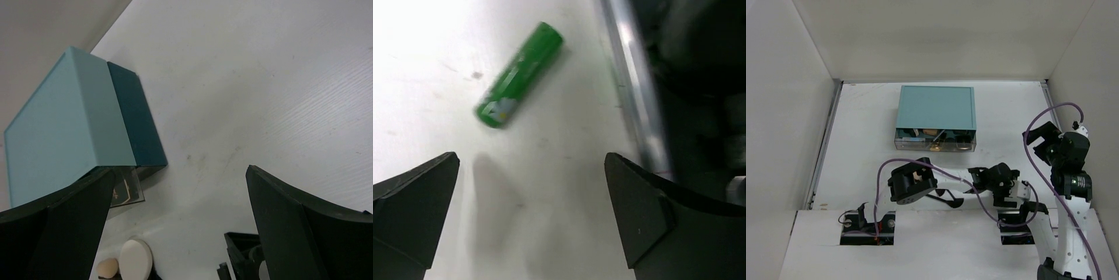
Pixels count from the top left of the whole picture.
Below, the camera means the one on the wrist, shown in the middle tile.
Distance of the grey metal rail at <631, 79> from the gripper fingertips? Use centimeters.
7.2 centimeters

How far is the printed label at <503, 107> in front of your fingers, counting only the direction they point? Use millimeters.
26 millimeters

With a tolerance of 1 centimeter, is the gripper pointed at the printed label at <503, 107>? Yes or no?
No

